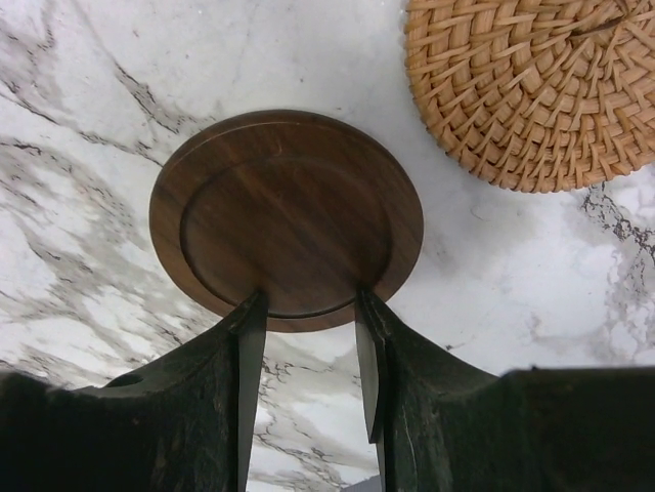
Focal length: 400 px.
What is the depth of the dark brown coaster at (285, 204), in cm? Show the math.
True size ≈ 8.8 cm
Edge pixels: (156, 180), (415, 259)
Apparent size = √((415 − 156)² + (259 − 180)²) = 271 px
Depth = focal length × true size ÷ apparent size = 400 × 8.8 ÷ 271 = 13.0 cm
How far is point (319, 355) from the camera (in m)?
0.187
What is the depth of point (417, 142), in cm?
11.9
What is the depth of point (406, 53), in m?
0.102
